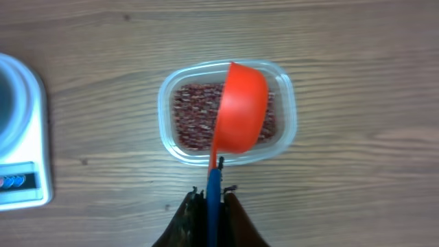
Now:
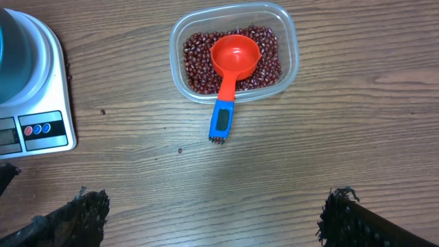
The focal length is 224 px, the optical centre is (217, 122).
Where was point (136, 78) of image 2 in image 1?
[123, 127]
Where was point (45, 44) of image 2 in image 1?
[25, 90]
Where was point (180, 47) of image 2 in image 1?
[171, 100]
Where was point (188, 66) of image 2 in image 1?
[178, 121]
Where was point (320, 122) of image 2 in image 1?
[318, 179]
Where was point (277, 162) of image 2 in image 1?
[271, 222]
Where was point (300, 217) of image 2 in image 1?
out of view
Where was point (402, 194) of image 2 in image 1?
out of view
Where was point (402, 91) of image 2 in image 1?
[403, 148]
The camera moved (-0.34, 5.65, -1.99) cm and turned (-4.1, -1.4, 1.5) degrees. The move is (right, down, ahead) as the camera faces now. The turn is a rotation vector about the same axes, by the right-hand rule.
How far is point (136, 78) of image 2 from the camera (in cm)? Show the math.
In image 1: (123, 127)
Lens distortion: small
Corrected for the turn = (123, 127) rotated by (4.1, 1.4, -1.5) degrees = (129, 113)
Shift in y = 113 - 78 = 35 px
Pixels from centre = 113 - 122 = -9 px
Depth = (focal length * move down - pixels from centre * move ahead) / shift = (224 * 5.65 - (-9) * (-1.99)) / 35 = (1265.6 - 17.91) / 35 = 1247.69 / 35 = 35.6 cm
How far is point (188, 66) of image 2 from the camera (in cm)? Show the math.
In image 1: (178, 121)
Lens distortion: small
Corrected for the turn = (178, 121) rotated by (4.1, 1.4, -1.5) degrees = (183, 106)
Shift in y = 106 - 66 = 40 px
Pixels from centre = 106 - 122 = -16 px
Depth = (focal length * move down - pixels from centre * move ahead) / shift = (224 * 5.65 - (-16) * (-1.99)) / 40 = (1265.6 - 31.84) / 40 = 1233.76 / 40 = 30.8 cm
